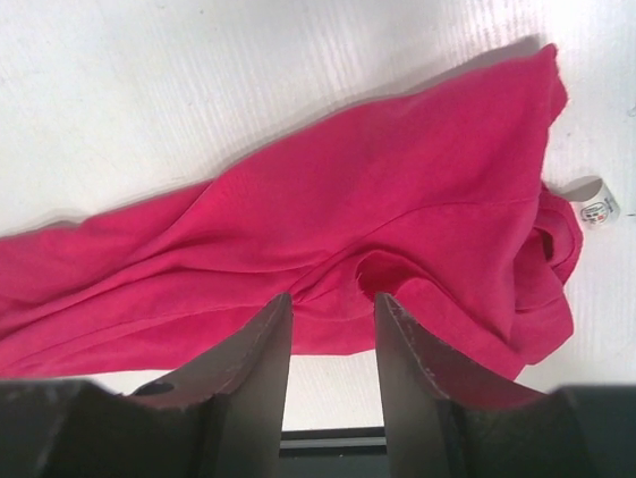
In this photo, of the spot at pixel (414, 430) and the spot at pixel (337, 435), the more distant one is the spot at pixel (337, 435).
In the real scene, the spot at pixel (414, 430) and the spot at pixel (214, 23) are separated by 0.25 meters, point to point.
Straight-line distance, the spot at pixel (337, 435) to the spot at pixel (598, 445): 0.43 meters.
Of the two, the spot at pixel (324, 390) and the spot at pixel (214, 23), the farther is the spot at pixel (324, 390).
